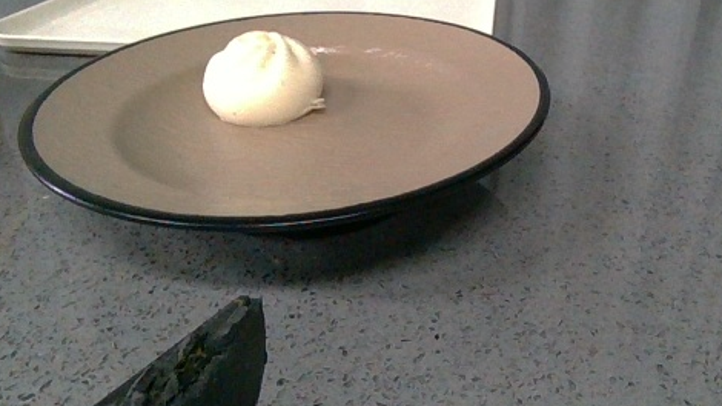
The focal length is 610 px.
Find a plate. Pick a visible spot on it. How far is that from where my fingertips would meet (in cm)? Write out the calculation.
Where the fingertips would meet: pixel (498, 315), depth ≈ 10.0 cm
Plate: pixel (435, 102), depth ≈ 32.4 cm
Forward = object depth − fingertip depth = 32.4 − 10.0 = 22.4 cm
Right of the fingertips ≈ -1.6 cm
Down from the fingertips ≈ -6.3 cm
Straight-line distance = √(forward² + right² + down²) = √(22.4² + (-1.6)² + (-6.3)²) = 23.3 cm
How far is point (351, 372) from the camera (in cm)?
19.7
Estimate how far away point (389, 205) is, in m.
0.196
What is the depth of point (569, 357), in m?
0.204
